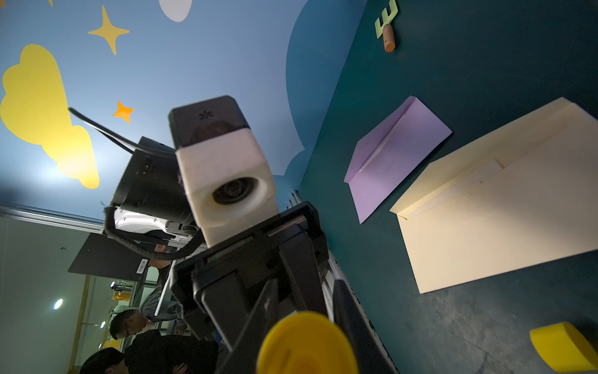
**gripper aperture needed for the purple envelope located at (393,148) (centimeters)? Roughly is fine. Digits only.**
11

